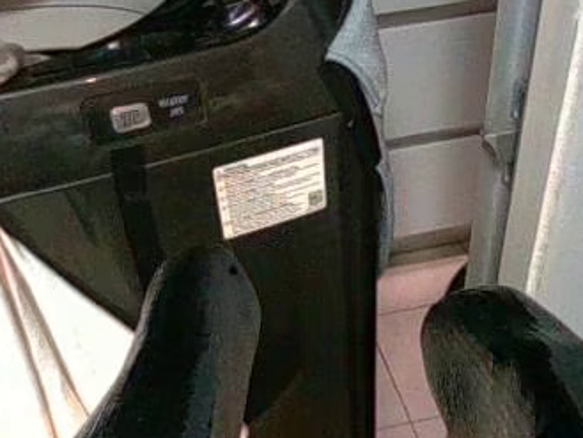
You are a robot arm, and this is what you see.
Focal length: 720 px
Tell which is farther away: the surface at (459, 343) or the surface at (68, 78).
The surface at (68, 78).
Please determine whether the surface at (202, 309) is closer to the camera than the surface at (264, 11).
Yes.
From the camera's point of view, is the surface at (349, 242) or the surface at (541, 348) farther away?
The surface at (349, 242).
distance camera the surface at (179, 73)
36.5 centimeters.
What is the direct line distance between the surface at (68, 78) and the surface at (349, 242)?
19.6 centimeters.
